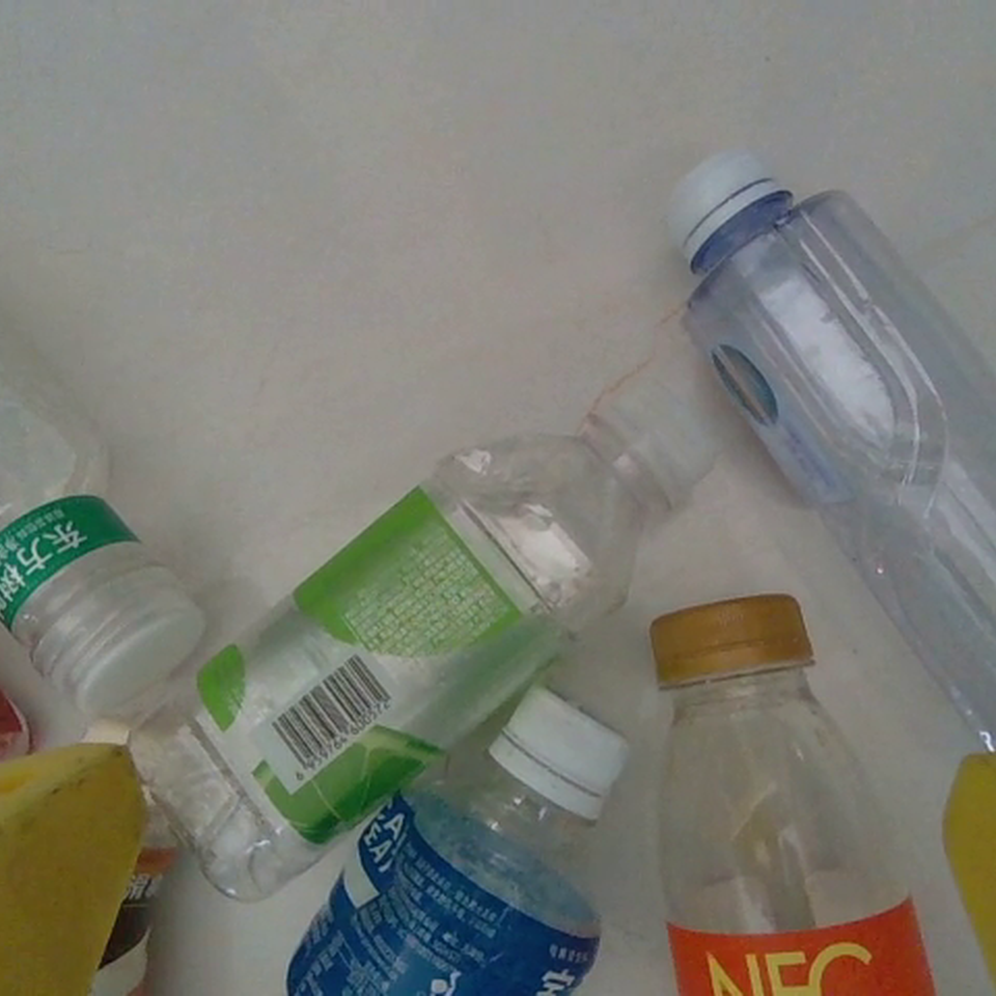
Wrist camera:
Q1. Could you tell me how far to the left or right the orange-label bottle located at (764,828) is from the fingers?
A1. Right: 5.2 cm.

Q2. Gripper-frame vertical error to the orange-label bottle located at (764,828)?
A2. Down: 7.9 cm.

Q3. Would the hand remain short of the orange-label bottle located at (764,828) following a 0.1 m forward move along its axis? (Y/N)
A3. N.

